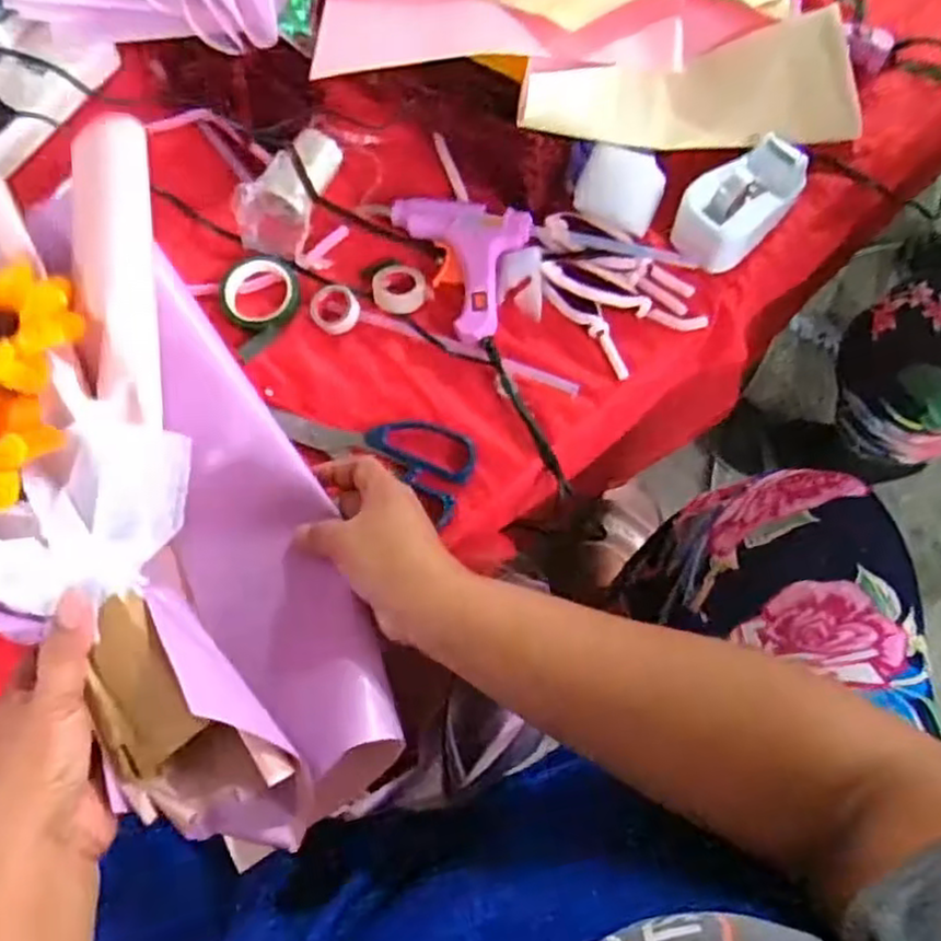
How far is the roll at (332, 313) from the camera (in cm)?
56.5
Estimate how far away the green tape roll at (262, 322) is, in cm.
56.8
